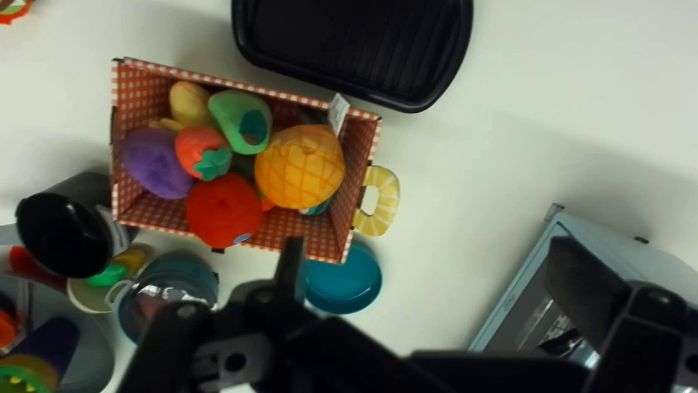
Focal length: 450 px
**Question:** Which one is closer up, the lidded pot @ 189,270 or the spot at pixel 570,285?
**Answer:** The spot at pixel 570,285

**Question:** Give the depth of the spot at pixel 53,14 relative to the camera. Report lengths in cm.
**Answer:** Around 49.2 centimetres

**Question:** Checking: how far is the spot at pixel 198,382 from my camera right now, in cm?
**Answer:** Around 10.6 centimetres

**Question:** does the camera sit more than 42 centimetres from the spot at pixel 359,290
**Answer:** Yes

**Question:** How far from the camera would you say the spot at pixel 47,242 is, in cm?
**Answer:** Around 54.1 centimetres

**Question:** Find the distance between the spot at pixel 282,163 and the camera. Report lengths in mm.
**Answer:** Around 431 millimetres

